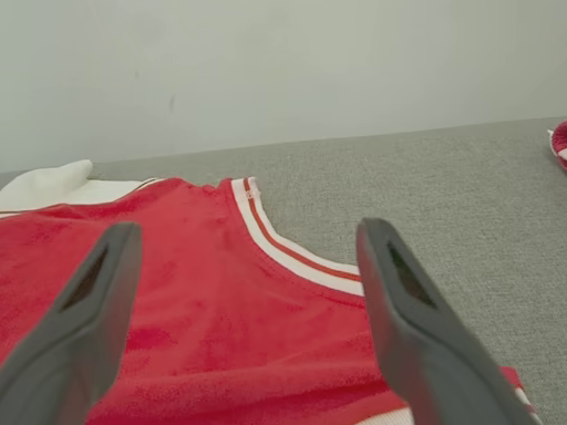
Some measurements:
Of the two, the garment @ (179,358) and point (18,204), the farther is point (18,204).
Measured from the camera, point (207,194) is 371 mm away.
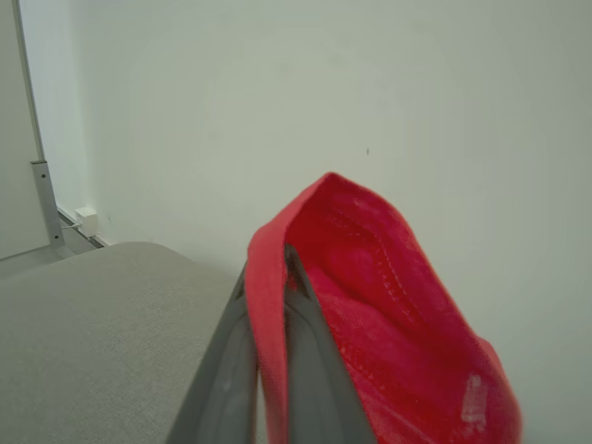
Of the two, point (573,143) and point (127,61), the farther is point (127,61).
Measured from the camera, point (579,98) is 327 mm away.
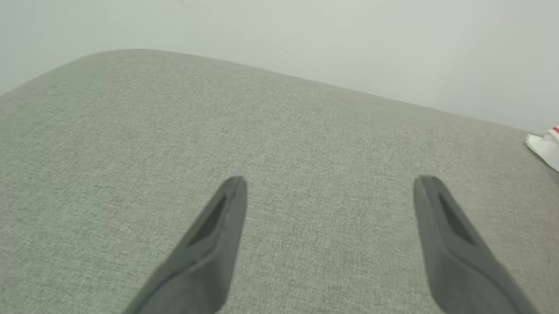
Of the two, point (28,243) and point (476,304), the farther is point (28,243).
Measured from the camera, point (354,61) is 589 mm away.
